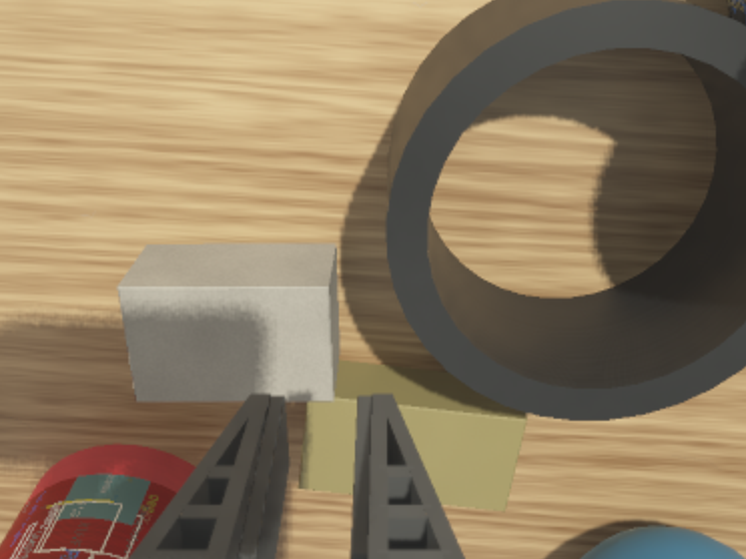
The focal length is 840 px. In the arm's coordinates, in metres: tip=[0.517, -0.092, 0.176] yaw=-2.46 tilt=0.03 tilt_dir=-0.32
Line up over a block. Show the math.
Block: at (233, 321)
Spot straight below the gripper: (351, 220)
Gap right in the image: about -0.028 m
Gap up in the image: about -0.016 m
Image right, in the arm's axes = (cos(yaw), sin(yaw)) = (cos(-2.46), sin(-2.46)) = (-0.777, -0.630)
Image up, in the arm's axes = (-sin(yaw), cos(yaw)) = (0.630, -0.777)
Move = gap right * image right + gap up * image up = -0.028 * (-0.777, -0.630) + (-0.016) * (0.630, -0.777) = (0.012, 0.030) m
Goal = tip + move = (0.517, -0.092) + (0.012, 0.030) = (0.529, -0.062) m
Distance to move = sqrt(0.012^2 + 0.030^2) = 0.032 m
Lined up to begin with (within 0.02 m)? 0.032 >= 0.02, so no
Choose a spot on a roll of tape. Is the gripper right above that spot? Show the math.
Roll of tape: at (684, 293)
Spot straight below the gripper: (351, 220)
Gap right in the image: about 0.084 m
Gap up in the image: about -0.012 m
Image right, in the arm's axes = (cos(yaw), sin(yaw)) = (cos(-2.46), sin(-2.46)) = (-0.777, -0.630)
Image up, in the arm's axes = (-sin(yaw), cos(yaw)) = (0.630, -0.777)
Move = gap right * image right + gap up * image up = 0.084 * (-0.777, -0.630) + (-0.012) * (0.630, -0.777) = (-0.073, -0.044) m
Goal = tip + move = (0.517, -0.092) + (-0.073, -0.044) = (0.444, -0.136) m
Distance to move = sqrt((-0.073)^2 + (-0.044)^2) = 0.085 m
Lined up (within 0.02 m)? 0.085 >= 0.02, so no
